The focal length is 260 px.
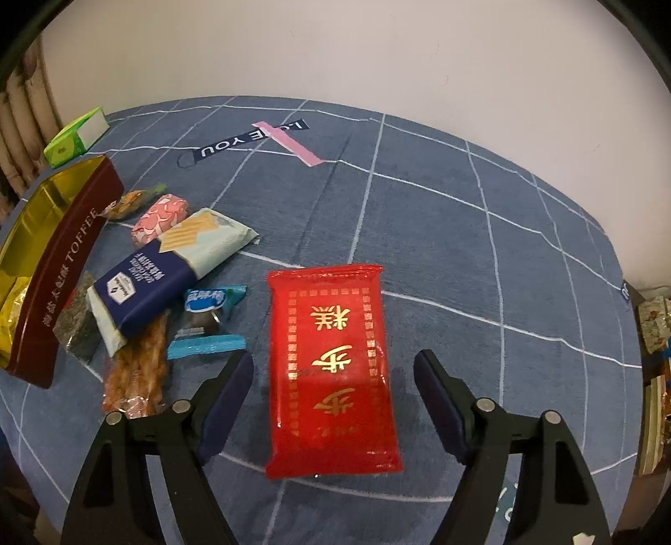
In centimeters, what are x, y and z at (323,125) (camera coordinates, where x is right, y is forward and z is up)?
(-1.4, 27.5, 19.6)

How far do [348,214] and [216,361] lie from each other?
0.14 m

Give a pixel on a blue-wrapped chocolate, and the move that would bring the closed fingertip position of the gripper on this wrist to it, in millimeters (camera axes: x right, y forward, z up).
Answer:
[208,304], offset (-68, -3, 26)

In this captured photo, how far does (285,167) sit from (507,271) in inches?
8.82

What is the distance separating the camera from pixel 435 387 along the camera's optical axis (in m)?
0.09

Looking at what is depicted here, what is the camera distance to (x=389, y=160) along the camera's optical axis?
24.6cm

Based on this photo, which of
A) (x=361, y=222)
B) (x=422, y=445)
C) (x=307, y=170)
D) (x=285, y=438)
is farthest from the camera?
(x=307, y=170)

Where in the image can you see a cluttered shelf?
(654, 336)

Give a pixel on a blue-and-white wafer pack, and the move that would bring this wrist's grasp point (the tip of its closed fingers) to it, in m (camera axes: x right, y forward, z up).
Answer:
(168, 268), offset (-0.099, 0.000, 0.046)

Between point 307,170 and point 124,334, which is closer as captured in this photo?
point 124,334

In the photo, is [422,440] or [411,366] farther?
[411,366]

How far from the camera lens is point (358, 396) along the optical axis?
10.5 centimetres

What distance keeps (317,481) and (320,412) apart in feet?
0.17

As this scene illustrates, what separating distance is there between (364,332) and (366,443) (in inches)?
2.02

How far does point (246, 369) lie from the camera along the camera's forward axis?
0.326 ft

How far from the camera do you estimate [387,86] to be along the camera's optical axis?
0.912 feet

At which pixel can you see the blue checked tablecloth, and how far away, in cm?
[461, 252], 19.4 cm

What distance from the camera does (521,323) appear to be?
0.17 metres

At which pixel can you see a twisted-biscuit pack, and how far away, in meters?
[139, 373], 0.108 meters

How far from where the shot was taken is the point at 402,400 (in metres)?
0.14

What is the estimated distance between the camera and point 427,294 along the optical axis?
0.17 m

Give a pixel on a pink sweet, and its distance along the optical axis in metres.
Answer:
(159, 214), 0.157 metres

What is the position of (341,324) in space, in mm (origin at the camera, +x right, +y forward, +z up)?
(3, 120, -18)
